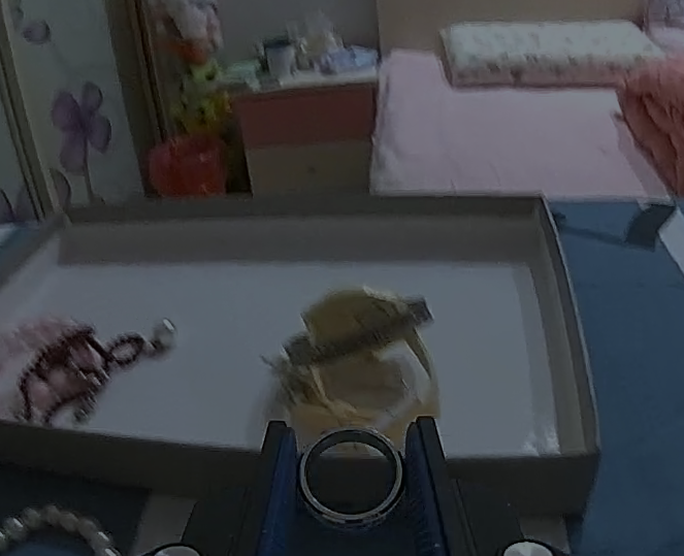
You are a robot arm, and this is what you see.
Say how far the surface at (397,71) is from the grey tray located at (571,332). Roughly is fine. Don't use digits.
One hundred seventy-nine centimetres

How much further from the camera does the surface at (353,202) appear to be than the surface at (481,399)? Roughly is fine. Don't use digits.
Twelve centimetres

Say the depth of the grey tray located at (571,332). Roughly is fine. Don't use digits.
Twenty-six centimetres

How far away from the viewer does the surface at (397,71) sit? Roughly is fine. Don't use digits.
One hundred ninety-two centimetres

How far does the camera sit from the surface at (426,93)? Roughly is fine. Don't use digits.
One hundred seventy centimetres

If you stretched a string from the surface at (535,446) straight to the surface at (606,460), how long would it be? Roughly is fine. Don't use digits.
Three centimetres

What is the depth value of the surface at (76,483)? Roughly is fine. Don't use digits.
Twenty-four centimetres

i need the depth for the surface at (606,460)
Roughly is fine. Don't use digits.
Twenty-three centimetres

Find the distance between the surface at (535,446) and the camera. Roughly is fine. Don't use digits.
Twenty-four centimetres

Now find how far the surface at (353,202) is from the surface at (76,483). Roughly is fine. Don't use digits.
Twenty-three centimetres

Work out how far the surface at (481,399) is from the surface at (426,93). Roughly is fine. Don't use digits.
One hundred fifty-five centimetres

